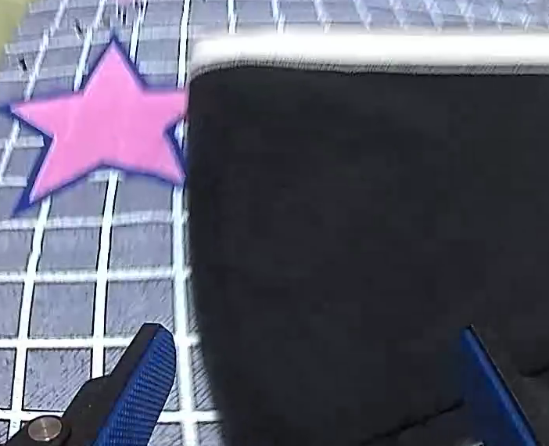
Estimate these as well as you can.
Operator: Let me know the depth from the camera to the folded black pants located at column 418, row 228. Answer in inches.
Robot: I'd estimate 9 in.
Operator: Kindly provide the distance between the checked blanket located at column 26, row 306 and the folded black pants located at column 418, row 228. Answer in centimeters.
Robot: Roughly 21 cm.
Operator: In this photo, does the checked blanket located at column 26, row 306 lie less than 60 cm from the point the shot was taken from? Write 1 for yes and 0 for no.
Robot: 1
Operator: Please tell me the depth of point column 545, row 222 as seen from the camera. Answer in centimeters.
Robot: Roughly 24 cm from the viewpoint.
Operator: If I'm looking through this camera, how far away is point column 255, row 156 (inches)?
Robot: I'd say 10 in.
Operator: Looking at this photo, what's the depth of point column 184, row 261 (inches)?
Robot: 10 in, roughly.
